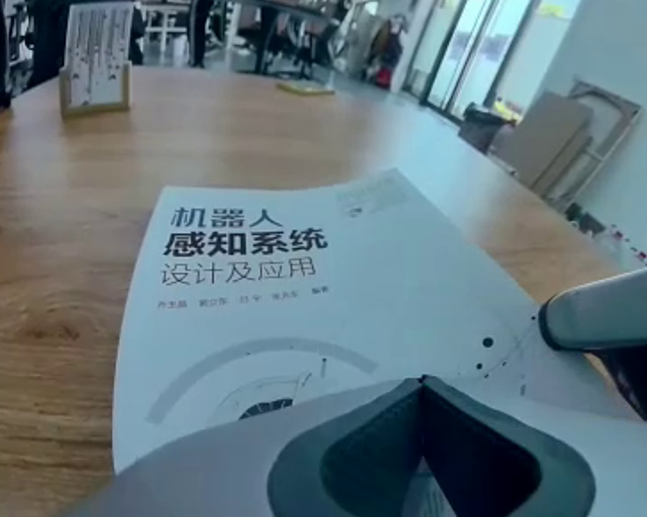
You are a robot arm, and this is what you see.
Please give distance of the surface at (248, 164) from the surface at (209, 416).
220 mm
Give the depth of the surface at (487, 246) relative to the camera.
227 mm
Need the camera-distance difference: the surface at (248, 164) minus the surface at (209, 416).
163 mm
How far is the surface at (446, 75) from me, looking through this camera?
3508 mm
How far into the scene is the surface at (375, 444), counting from the camera?
75 mm
The surface at (375, 444) is how far from the surface at (573, 86)?
3127 mm
